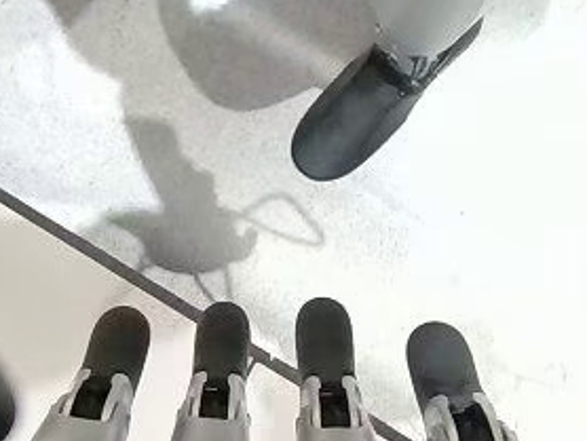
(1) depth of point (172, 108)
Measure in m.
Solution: 0.568
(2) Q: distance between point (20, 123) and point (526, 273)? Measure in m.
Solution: 0.465
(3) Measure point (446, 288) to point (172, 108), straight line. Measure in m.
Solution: 0.283
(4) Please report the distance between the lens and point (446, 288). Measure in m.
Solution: 0.556
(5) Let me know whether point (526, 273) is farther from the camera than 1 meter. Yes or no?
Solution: no
